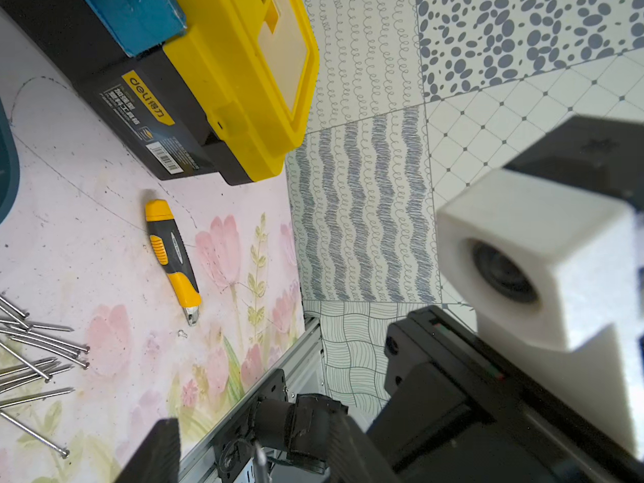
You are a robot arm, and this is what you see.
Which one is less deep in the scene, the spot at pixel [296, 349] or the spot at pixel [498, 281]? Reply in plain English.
the spot at pixel [498, 281]
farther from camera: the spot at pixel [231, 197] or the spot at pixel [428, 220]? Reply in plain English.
The spot at pixel [428, 220], I'd say.
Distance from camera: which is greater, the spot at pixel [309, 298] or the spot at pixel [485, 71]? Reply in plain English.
It's the spot at pixel [309, 298].
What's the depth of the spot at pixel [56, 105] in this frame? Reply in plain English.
Its depth is about 10.5 inches.
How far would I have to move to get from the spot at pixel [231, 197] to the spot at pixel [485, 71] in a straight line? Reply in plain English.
About 18.6 inches.
